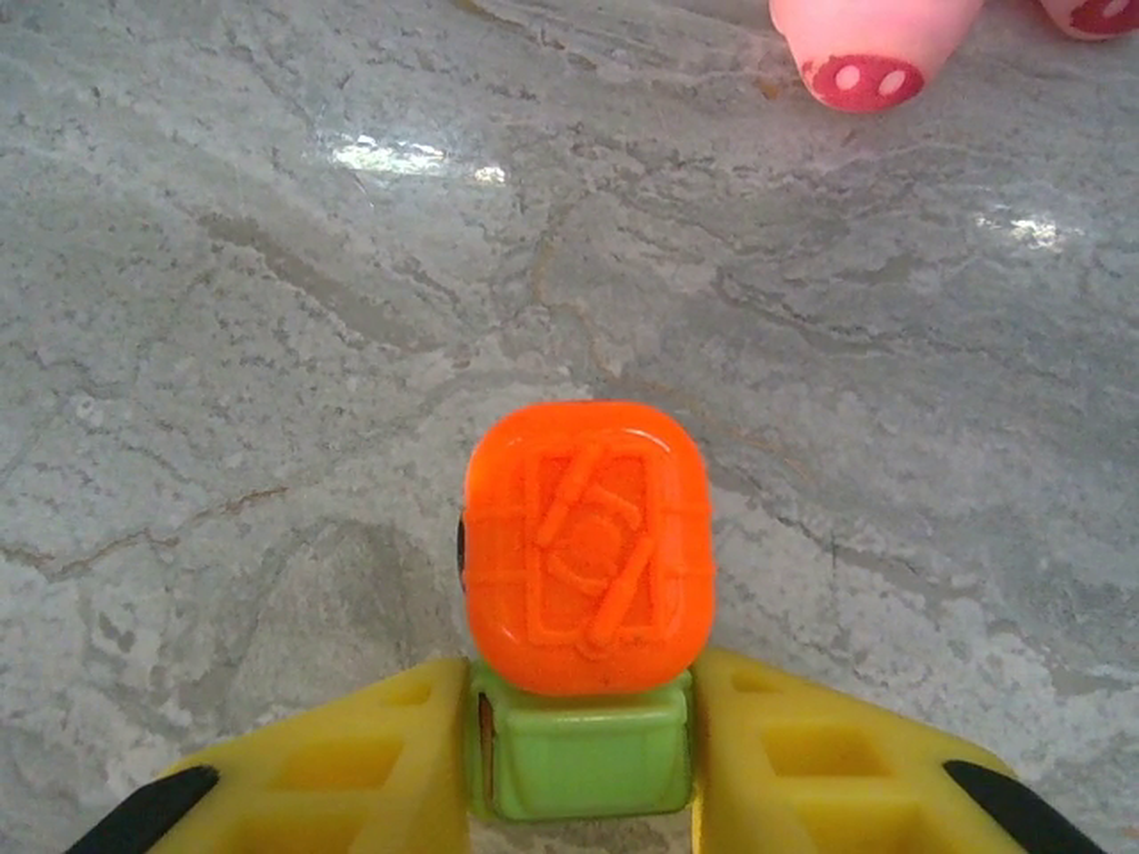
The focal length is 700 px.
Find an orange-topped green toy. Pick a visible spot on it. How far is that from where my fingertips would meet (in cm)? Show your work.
Where the fingertips would meet: pixel (579, 690), depth ≈ 9.3 cm
Orange-topped green toy: pixel (595, 710), depth ≈ 7.5 cm
Forward = object depth − fingertip depth = 7.5 − 9.3 = -1.8 cm
Right of the fingertips ≈ 0.1 cm
Down from the fingertips ≈ -0.5 cm
Total distance = √(forward² + right² + down²) = √((-1.8)² + 0.1² + (-0.5)²) = 1.9 cm
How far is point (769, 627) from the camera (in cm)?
9.8
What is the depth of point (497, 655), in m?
0.074
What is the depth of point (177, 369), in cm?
11.1
